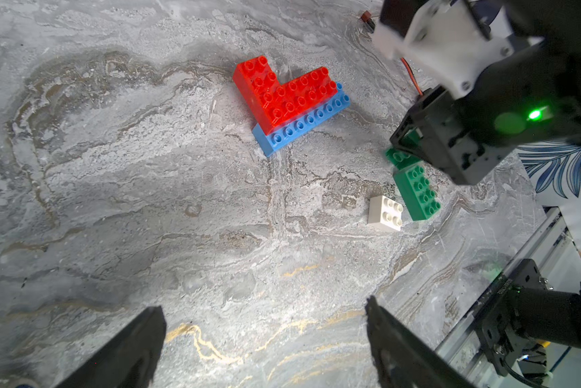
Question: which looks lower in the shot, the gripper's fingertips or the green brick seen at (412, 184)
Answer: the gripper's fingertips

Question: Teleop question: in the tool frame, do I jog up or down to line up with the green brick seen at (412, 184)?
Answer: down

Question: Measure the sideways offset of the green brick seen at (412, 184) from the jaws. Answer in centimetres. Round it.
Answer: right 19 cm

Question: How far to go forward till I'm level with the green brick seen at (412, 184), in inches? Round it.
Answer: 8 in

